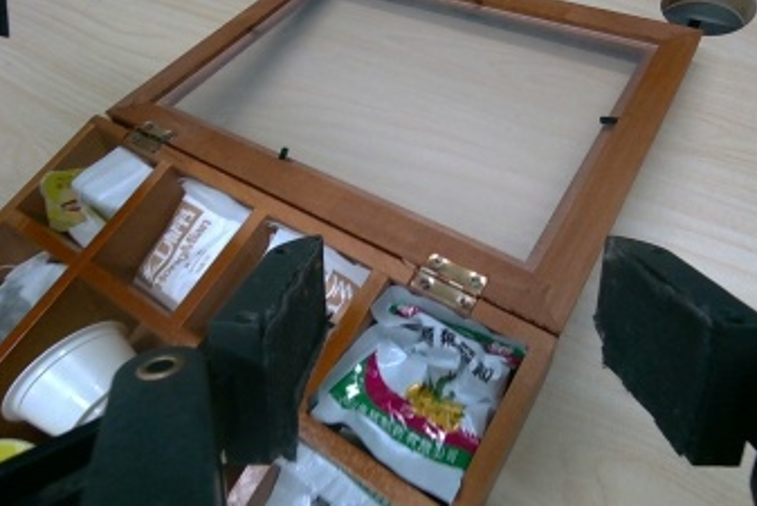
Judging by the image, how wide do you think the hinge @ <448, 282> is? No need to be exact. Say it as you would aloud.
Fifteen millimetres.
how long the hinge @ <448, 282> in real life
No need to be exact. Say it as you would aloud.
Twenty-three millimetres.
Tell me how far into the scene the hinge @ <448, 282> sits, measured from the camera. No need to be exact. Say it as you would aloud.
One hundred seventy-seven millimetres.
